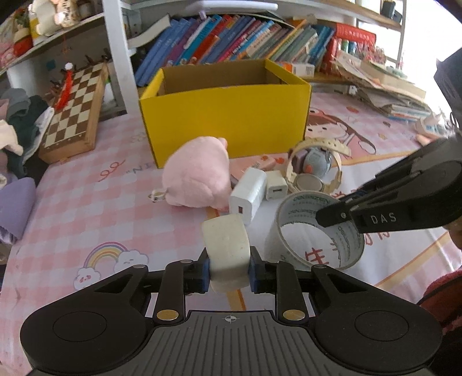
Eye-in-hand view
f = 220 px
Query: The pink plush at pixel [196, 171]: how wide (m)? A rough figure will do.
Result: The pink plush at pixel [196, 171] is roughly 0.07 meters across.
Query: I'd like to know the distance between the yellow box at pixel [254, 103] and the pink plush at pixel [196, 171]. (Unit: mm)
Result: A string stretched from the yellow box at pixel [254, 103] to the pink plush at pixel [196, 171] would measure 132 millimeters.
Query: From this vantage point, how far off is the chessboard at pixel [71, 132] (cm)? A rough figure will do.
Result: Looking through the camera, the chessboard at pixel [71, 132] is about 35 centimeters away.
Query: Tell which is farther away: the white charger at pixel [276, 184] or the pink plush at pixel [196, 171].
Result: Of the white charger at pixel [276, 184] and the pink plush at pixel [196, 171], the one farther from the camera is the white charger.
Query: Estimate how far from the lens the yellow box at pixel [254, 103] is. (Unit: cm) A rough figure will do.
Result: The camera sees the yellow box at pixel [254, 103] at a depth of 27 centimeters.
